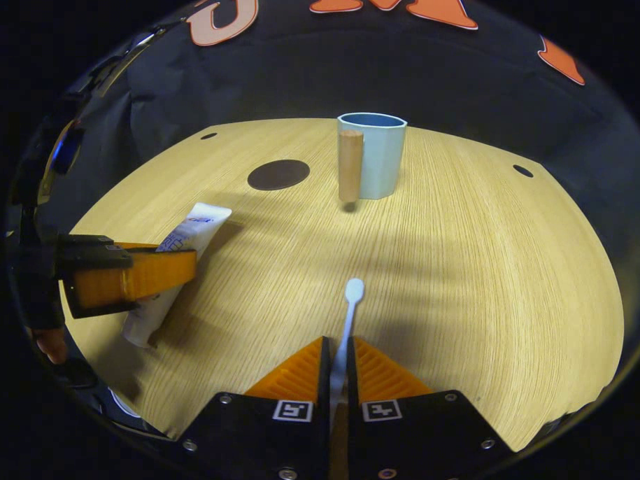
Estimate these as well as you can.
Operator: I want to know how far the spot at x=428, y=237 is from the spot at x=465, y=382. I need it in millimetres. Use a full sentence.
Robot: Between the spot at x=428, y=237 and the spot at x=465, y=382, the distance is 152 millimeters.
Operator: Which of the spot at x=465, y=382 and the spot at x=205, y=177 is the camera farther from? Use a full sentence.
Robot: In terms of distance to the camera, between the spot at x=465, y=382 and the spot at x=205, y=177 the larger belongs to the spot at x=205, y=177.
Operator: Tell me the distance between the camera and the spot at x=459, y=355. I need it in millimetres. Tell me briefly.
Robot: The depth of the spot at x=459, y=355 is 115 millimeters.
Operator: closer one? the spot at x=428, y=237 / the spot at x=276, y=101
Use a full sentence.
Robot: In the comparison between the spot at x=428, y=237 and the spot at x=276, y=101, the closer to the camera is the spot at x=428, y=237.
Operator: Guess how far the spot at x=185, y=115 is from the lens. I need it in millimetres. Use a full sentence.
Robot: The z-distance from the camera to the spot at x=185, y=115 is 572 millimeters.
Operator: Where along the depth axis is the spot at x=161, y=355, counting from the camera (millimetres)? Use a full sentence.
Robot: The photo places the spot at x=161, y=355 at a depth of 127 millimeters.
